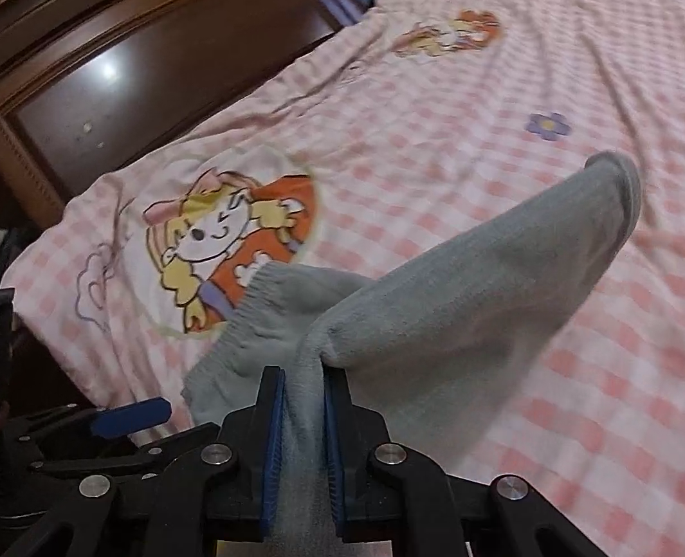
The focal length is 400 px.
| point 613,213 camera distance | 0.141 meters |
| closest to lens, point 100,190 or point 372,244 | point 372,244 |
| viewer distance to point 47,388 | 0.359 meters |
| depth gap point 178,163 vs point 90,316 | 0.137 meters |
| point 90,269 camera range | 0.370 meters |
